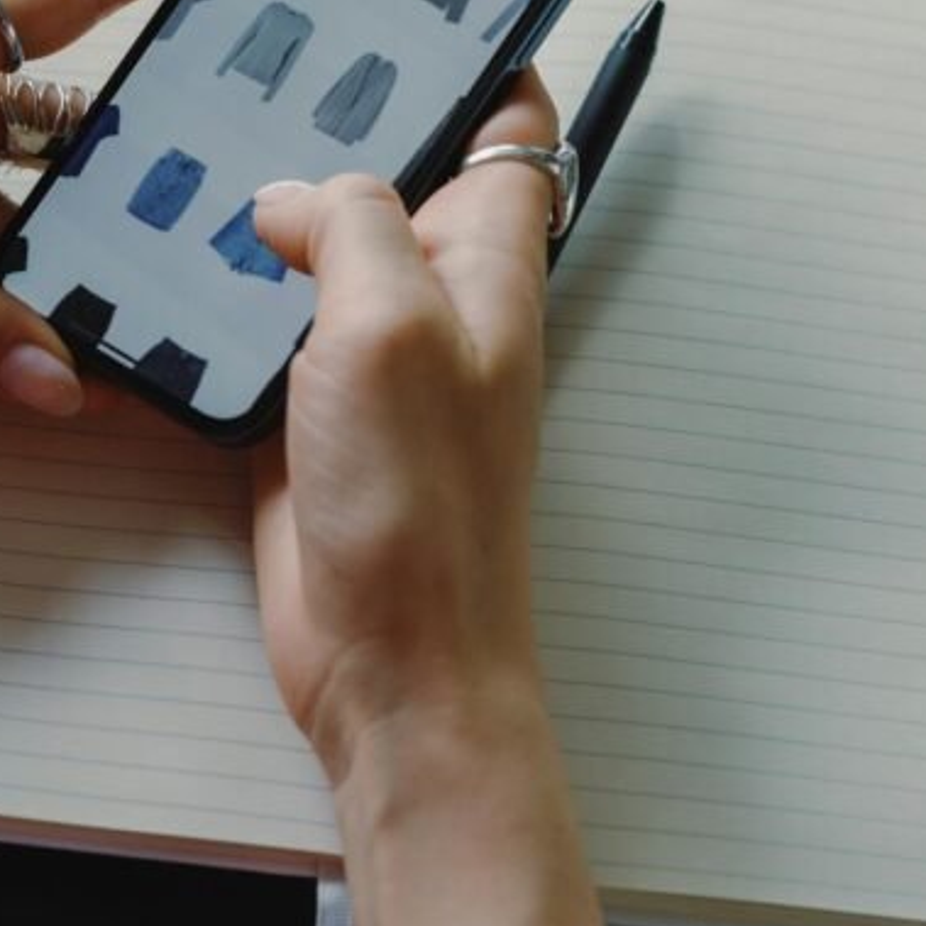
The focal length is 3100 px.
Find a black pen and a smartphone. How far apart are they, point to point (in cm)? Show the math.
Black pen: pixel (612, 103), depth ≈ 58.8 cm
Smartphone: pixel (321, 52), depth ≈ 57.4 cm
Difference across the image ≈ 5.5 cm
Depth difference = 58.8 - 57.4 = 1.4 cm
Distance = √(difference across the image² + depth difference²) = √(5.5² + 1.4²) = 5.7 cm
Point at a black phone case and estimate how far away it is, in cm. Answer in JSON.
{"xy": [465, 106], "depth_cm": 56.8}
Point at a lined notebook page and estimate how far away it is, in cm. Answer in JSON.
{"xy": [822, 460], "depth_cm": 57.3}
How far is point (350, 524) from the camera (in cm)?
51.6
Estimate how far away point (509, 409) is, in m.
0.529
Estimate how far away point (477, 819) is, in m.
0.509
